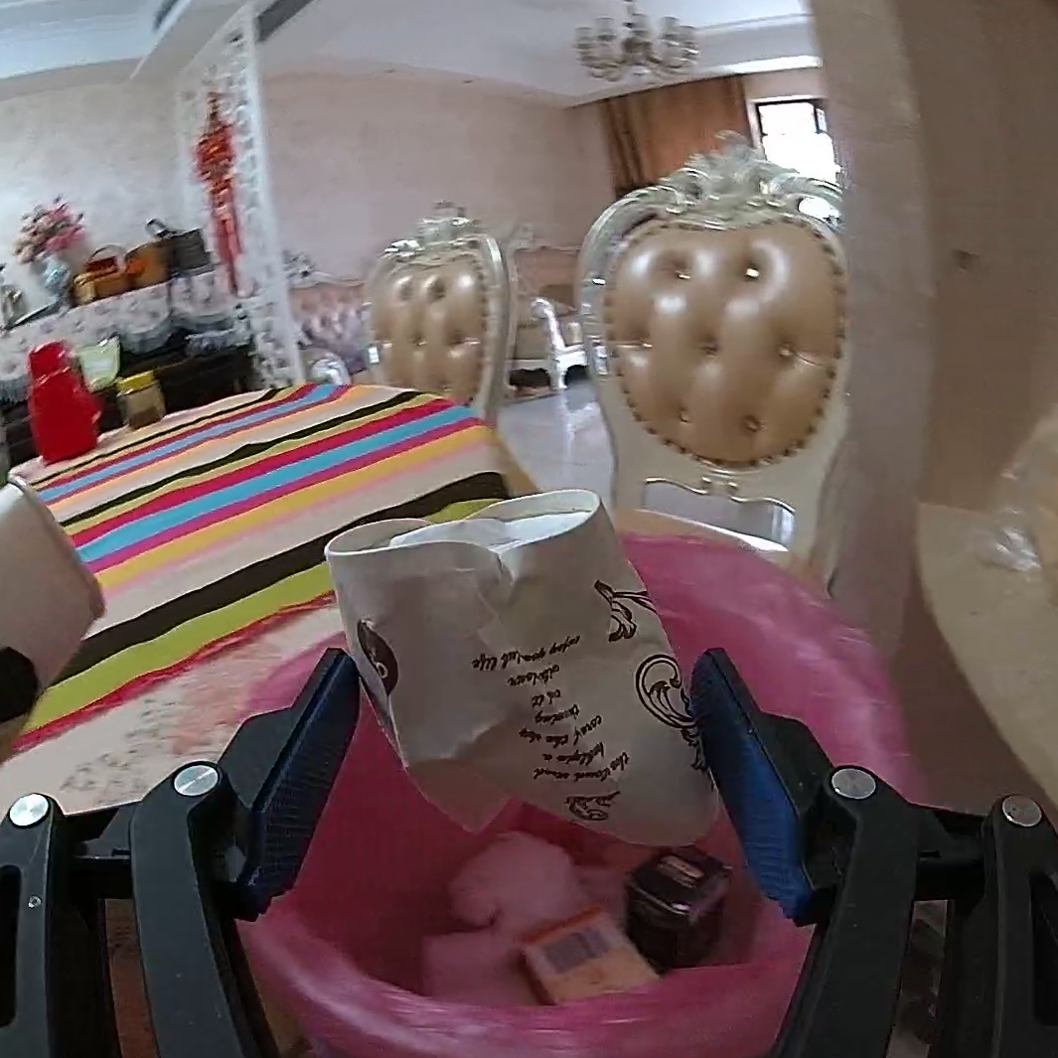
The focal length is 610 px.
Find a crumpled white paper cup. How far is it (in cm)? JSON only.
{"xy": [522, 658], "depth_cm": 8.6}
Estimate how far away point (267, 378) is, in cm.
279.0
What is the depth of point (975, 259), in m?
0.224
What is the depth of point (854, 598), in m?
0.355
